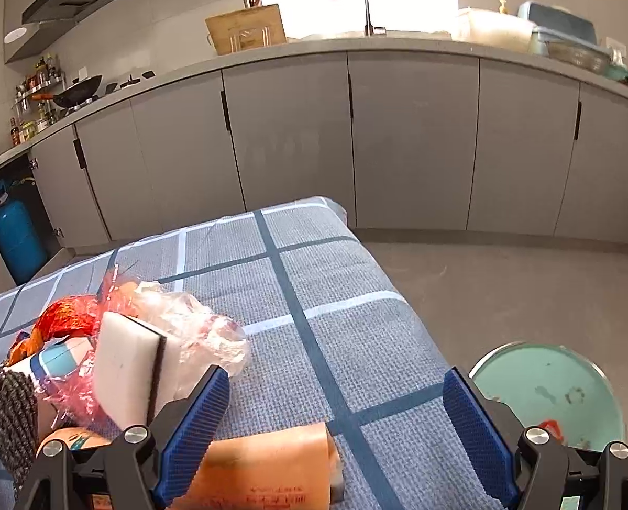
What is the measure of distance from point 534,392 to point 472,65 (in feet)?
3.130

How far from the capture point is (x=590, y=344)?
69.4cm

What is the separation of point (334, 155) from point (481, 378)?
920 millimetres

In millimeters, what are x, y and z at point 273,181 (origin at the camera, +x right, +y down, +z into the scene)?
(-150, -270, 1171)

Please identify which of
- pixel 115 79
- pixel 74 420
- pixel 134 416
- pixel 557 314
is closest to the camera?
pixel 134 416

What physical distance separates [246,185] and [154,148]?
0.434 meters

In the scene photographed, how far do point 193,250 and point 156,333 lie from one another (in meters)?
0.247

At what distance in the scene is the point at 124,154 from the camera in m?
1.186

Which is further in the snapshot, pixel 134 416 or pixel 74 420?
pixel 74 420

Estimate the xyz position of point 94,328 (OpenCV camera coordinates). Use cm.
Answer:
(-16.5, 4.9, 19.7)

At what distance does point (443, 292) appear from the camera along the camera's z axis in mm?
984

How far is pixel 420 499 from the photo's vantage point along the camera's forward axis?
0.124 metres

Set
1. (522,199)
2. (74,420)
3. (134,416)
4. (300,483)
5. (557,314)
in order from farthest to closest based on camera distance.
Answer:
(522,199), (557,314), (74,420), (134,416), (300,483)

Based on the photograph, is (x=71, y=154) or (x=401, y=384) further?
(x=71, y=154)

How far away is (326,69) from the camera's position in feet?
3.014

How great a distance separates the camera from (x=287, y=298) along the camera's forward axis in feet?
0.920

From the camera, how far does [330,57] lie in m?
0.894

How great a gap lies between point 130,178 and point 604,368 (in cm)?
189.5

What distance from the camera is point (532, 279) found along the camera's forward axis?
97.8cm

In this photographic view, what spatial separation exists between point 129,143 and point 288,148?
0.705 metres

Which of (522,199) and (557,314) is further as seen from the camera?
(522,199)

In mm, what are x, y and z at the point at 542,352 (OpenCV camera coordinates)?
(277, 113, 309)

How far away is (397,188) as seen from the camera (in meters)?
1.106
